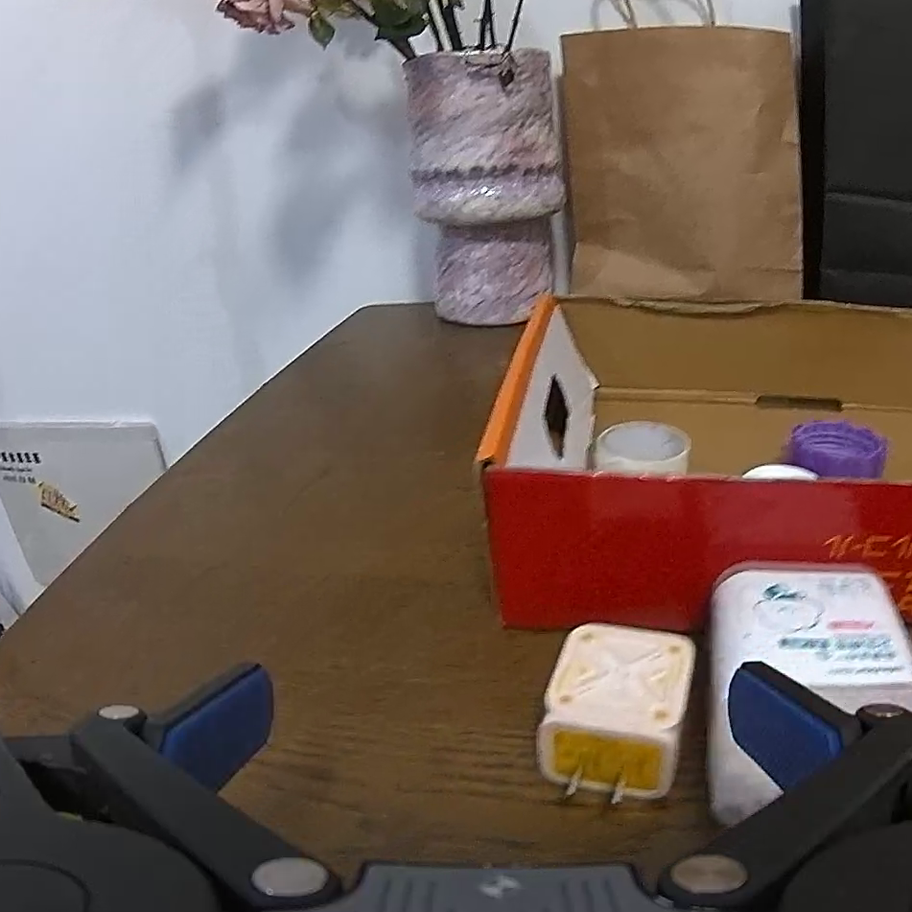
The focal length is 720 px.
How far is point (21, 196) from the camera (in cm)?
76.1
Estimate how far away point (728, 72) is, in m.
0.516
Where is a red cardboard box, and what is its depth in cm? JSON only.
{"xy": [699, 569], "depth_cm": 24.4}
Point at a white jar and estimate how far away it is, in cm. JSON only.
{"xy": [643, 448], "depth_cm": 35.8}
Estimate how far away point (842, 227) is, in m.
0.511
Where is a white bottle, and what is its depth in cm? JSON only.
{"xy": [816, 647], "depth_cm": 19.1}
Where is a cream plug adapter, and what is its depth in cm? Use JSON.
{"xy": [617, 715], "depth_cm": 19.2}
